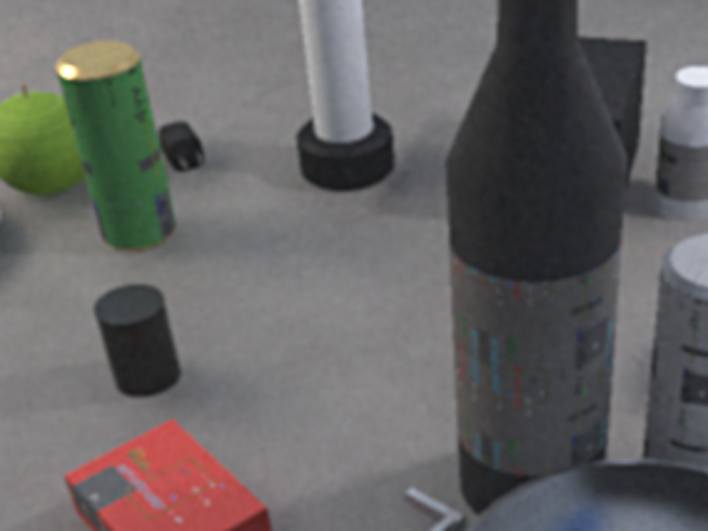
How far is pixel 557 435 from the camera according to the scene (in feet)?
1.671

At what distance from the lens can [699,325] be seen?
0.485 m

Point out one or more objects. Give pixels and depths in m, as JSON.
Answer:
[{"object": "plug", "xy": [180, 145], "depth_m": 0.885}]

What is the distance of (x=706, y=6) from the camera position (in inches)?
43.14

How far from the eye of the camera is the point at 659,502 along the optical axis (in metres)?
0.517

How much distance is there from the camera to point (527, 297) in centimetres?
46.8

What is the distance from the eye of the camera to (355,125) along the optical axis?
0.837 metres
